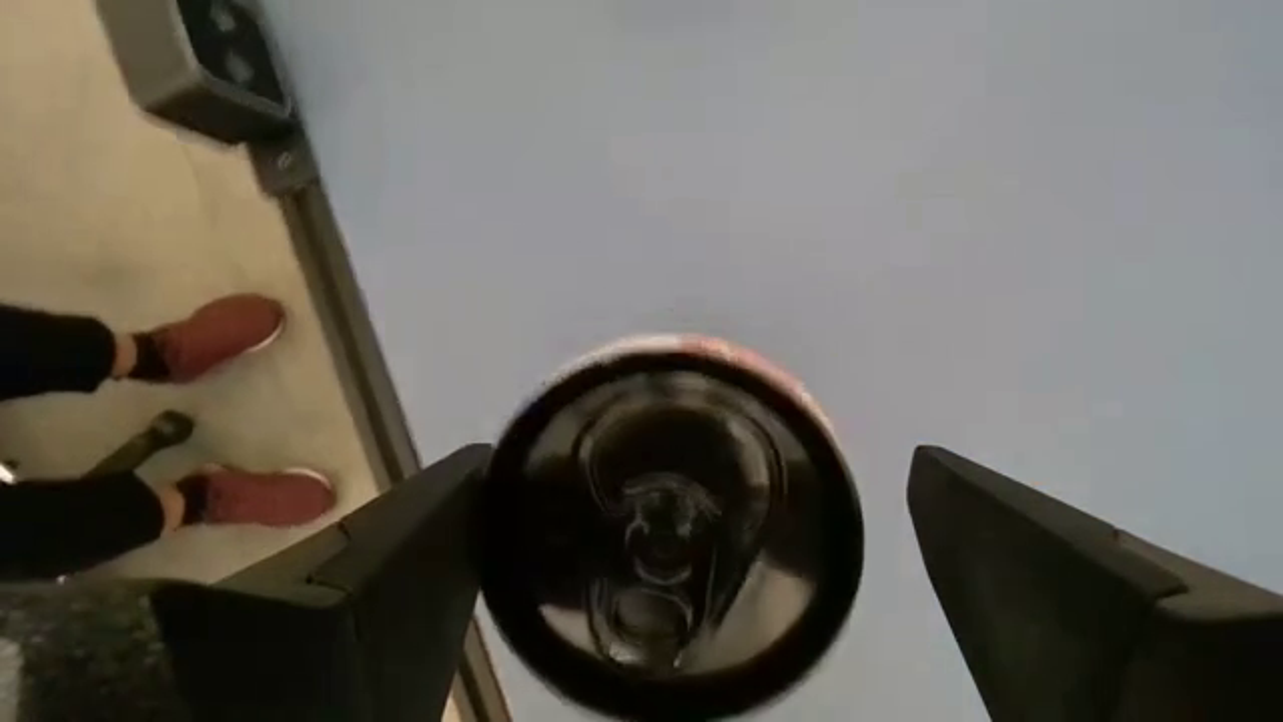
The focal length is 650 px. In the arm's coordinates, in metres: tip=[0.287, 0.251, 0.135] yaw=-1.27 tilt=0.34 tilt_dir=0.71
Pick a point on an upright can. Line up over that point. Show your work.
Upright can: pixel (672, 526)
Where the gripper would land: (710, 475)
Offset right in the image ≈ -0.004 m
Offset up in the image ≈ -0.004 m
Image right, in the arm's axes = (cos(yaw), sin(yaw)) = (cos(-1.27), sin(-1.27)) = (0.296, -0.955)
Image up, in the arm's axes = (-sin(yaw), cos(yaw)) = (0.955, 0.296)
Move = offset right × image right + offset up × image up = -0.004 × (0.296, -0.955) + (-0.004) × (0.955, 0.296) = (-0.005, 0.003) m
New position = tip + move = (0.287, 0.251) + (-0.005, 0.003) = (0.282, 0.254) m
Distance to move = √((-0.005)² + 0.003²) = 0.006 m
Lined up to begin with (within 0.02 m)? 0.006 < 0.02, so yes
